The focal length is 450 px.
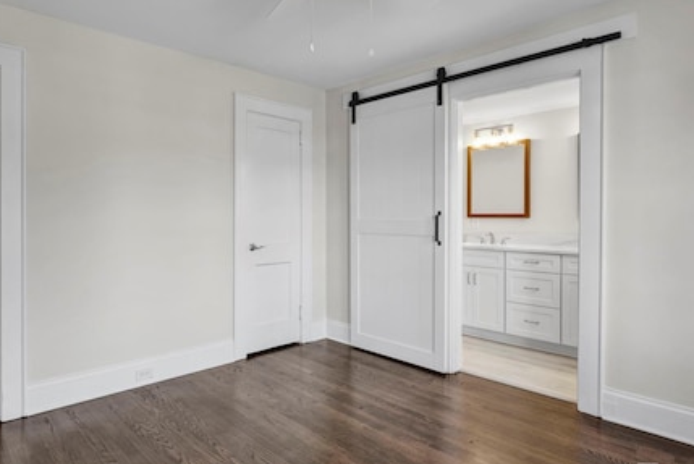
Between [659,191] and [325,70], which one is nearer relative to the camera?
[659,191]

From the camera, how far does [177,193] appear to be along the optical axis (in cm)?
333

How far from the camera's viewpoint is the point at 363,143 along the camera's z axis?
4186 mm

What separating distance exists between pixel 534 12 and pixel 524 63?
1.18 ft

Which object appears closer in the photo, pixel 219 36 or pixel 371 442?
pixel 371 442

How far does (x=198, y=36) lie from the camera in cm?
301

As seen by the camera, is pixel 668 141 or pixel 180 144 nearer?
pixel 668 141

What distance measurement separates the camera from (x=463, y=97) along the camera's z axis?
3567 millimetres

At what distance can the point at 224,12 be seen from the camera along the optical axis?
8.70 ft

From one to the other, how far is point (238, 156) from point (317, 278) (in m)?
1.55

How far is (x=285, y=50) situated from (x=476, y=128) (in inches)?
117

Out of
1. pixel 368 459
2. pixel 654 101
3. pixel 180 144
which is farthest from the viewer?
pixel 180 144

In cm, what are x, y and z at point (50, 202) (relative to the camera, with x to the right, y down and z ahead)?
(-192, -19, 264)

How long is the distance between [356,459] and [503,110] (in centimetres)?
404

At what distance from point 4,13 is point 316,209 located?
9.71 ft

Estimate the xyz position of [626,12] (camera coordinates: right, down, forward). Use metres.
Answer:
(1.63, -1.31, 2.84)

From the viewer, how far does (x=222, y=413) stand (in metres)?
2.80

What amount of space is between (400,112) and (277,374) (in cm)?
241

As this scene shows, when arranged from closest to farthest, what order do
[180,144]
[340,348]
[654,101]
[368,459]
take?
[368,459] < [654,101] < [180,144] < [340,348]

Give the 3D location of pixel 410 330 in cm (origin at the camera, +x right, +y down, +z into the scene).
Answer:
(50, 83, 393)

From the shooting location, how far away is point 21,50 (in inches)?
97.3

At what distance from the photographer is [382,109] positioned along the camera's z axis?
13.2 ft

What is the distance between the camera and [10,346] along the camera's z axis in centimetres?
249
